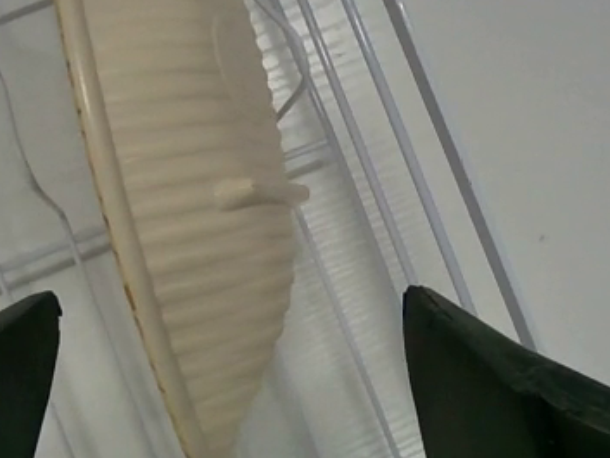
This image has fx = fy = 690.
Question: Tell me the distance from the viewpoint to the spot at pixel (178, 18). Measure in m. Format: JSON
Answer: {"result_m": 0.187}

Question: camera to the spot at pixel (403, 57) distance pls
Measure in m. Format: JSON
Answer: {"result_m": 0.305}

Question: Now determine: the spot at pixel (329, 394) or the spot at pixel (35, 415), which is farther from the camera? Format: JSON
Answer: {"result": "spot at pixel (329, 394)"}

